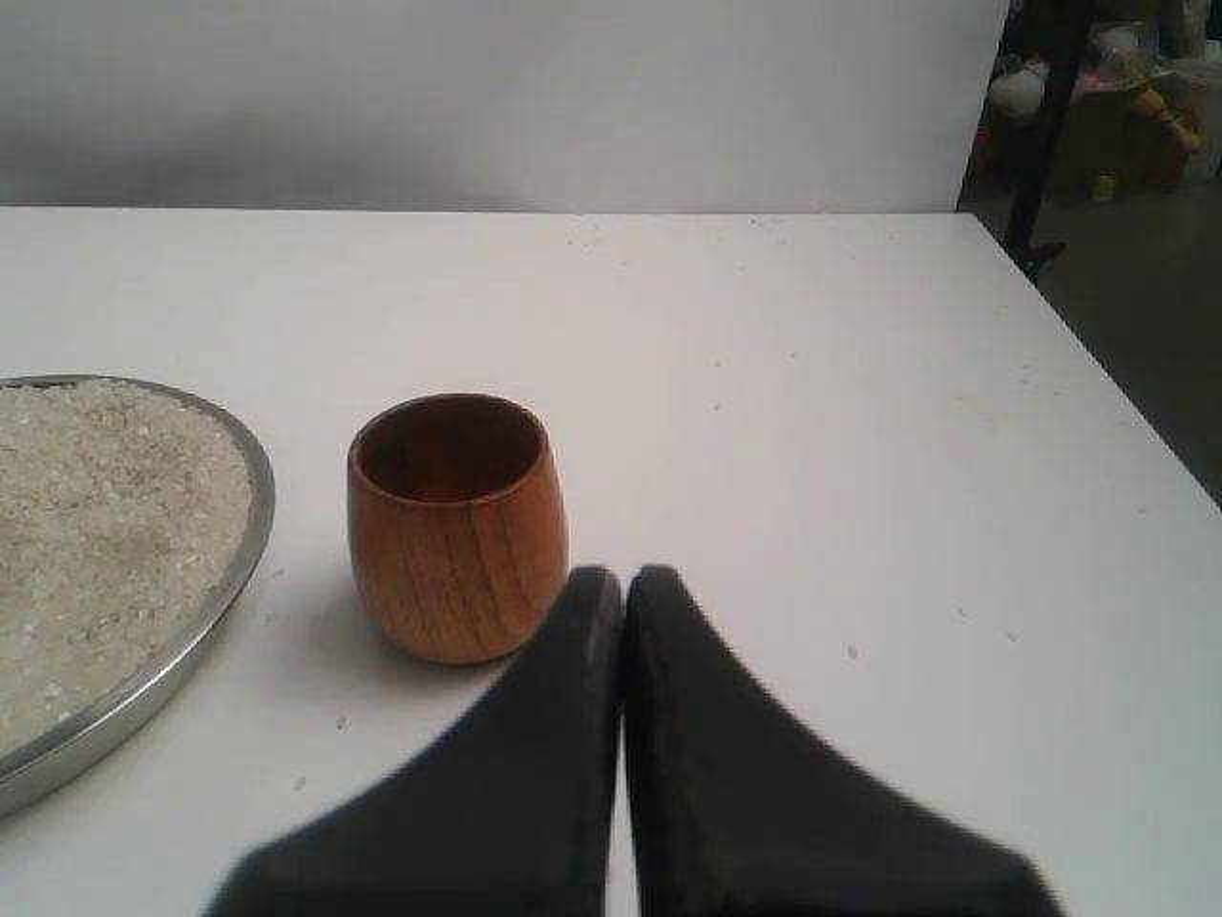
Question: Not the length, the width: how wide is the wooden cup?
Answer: roughly 7.4 centimeters

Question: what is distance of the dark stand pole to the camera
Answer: roughly 69.1 centimeters

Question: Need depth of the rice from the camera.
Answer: roughly 38.3 centimeters

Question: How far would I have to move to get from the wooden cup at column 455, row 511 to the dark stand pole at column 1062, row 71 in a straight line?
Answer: roughly 61.3 centimeters

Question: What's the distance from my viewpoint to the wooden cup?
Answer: roughly 30.0 centimeters

